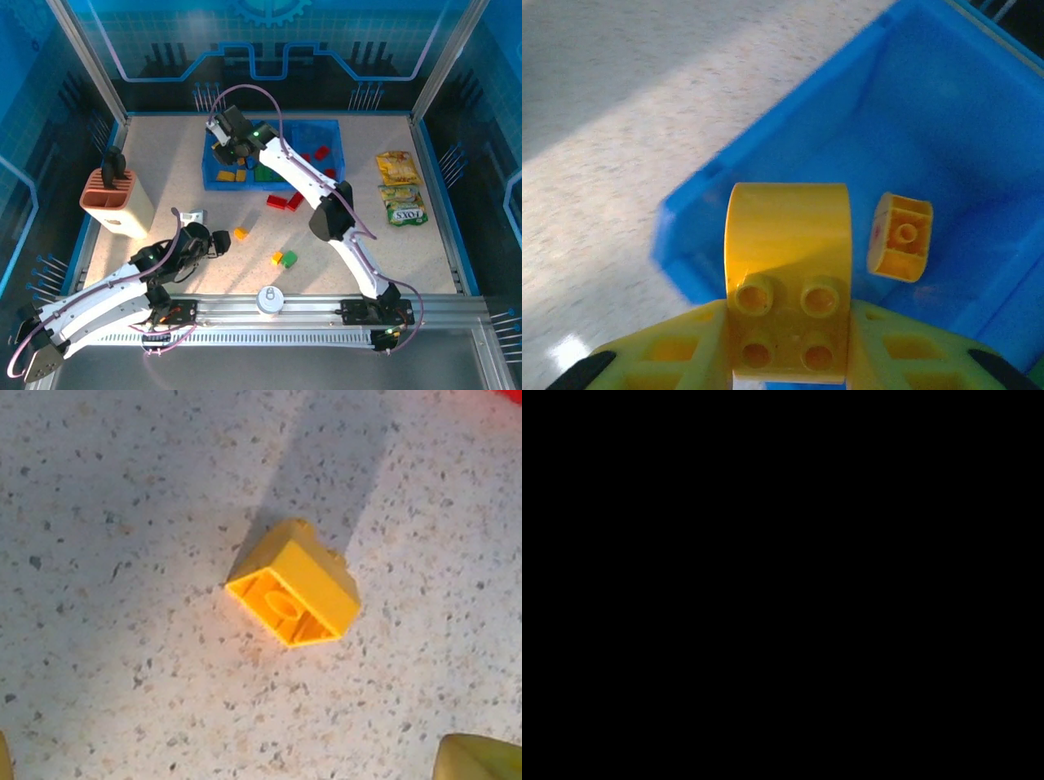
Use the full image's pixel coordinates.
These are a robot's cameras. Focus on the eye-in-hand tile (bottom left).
Can I get the width of the orange lego near x=293, y=585? No need to be exact. Roughly 4 cm.
